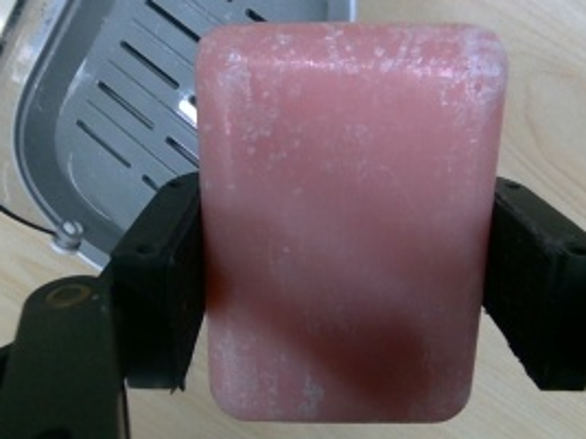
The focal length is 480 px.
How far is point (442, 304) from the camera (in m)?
0.083
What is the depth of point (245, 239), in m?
0.081
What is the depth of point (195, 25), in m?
0.151
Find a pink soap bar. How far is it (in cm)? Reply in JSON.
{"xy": [353, 108], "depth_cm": 7.5}
